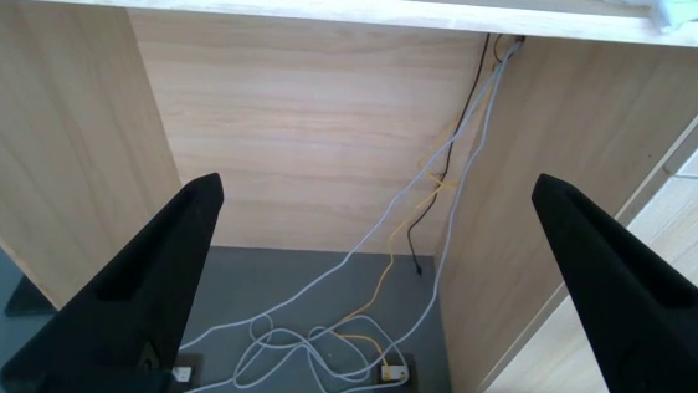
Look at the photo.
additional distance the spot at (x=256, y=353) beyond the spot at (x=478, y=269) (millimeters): 159
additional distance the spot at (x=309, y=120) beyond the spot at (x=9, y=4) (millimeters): 398
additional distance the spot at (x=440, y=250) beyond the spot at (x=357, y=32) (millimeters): 370
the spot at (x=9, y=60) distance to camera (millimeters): 524
